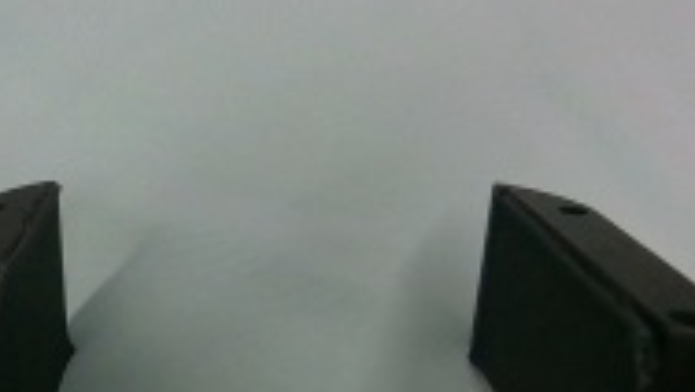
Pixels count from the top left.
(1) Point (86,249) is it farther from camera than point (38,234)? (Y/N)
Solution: Y
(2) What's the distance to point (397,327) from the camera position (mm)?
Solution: 147 millimeters
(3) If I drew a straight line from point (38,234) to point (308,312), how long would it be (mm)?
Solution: 65 millimeters
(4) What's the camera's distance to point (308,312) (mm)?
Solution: 149 millimeters
